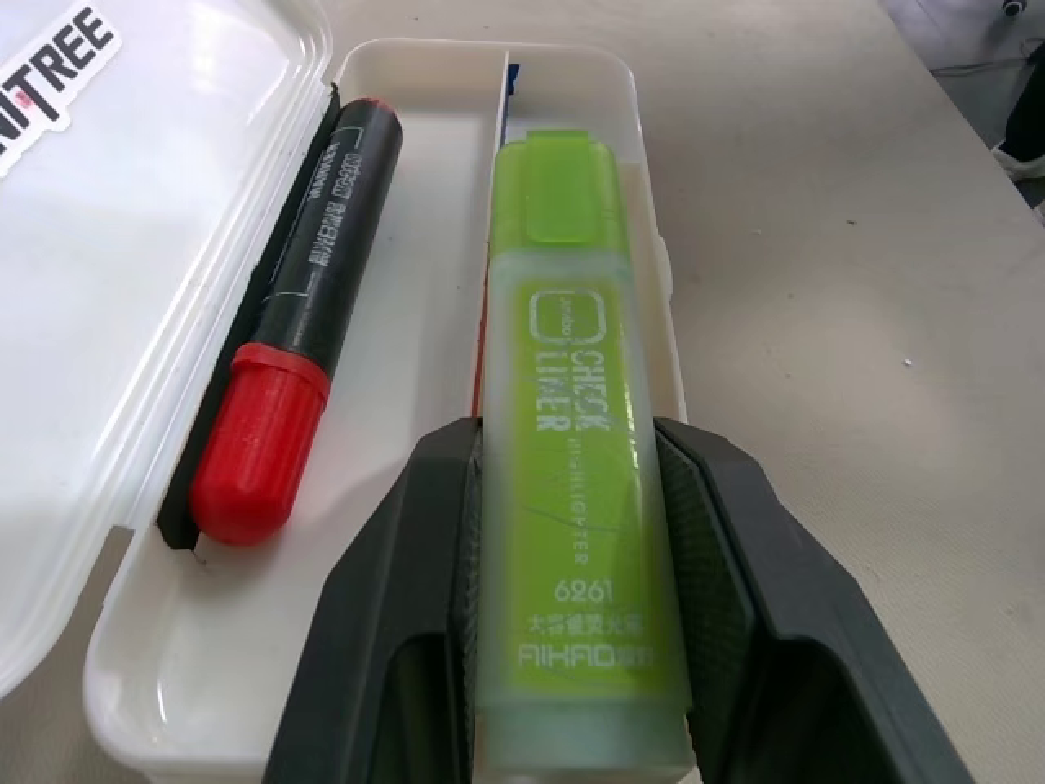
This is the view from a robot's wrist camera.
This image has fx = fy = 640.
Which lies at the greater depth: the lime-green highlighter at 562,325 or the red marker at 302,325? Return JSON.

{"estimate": "red marker"}

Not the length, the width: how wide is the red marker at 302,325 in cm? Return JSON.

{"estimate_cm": 1.5}

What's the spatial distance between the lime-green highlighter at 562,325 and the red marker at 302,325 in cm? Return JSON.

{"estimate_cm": 5.2}

